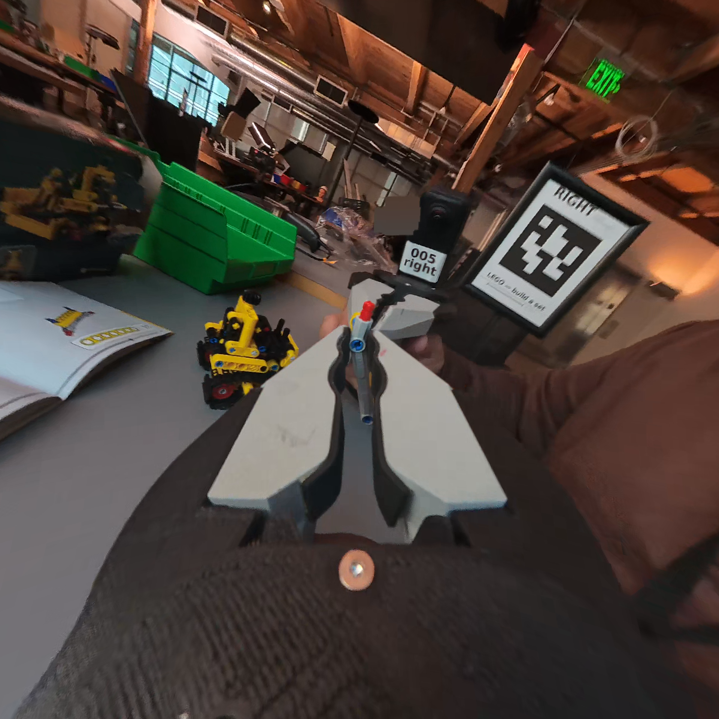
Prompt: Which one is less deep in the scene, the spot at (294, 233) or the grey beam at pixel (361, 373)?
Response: grey beam at pixel (361, 373)

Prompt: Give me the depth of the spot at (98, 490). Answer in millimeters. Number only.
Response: 146

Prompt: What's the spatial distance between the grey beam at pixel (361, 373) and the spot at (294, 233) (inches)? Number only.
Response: 17.9

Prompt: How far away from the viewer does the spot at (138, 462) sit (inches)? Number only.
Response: 6.5

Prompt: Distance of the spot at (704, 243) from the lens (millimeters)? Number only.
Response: 4022

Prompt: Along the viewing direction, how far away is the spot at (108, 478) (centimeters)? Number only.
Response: 15.3

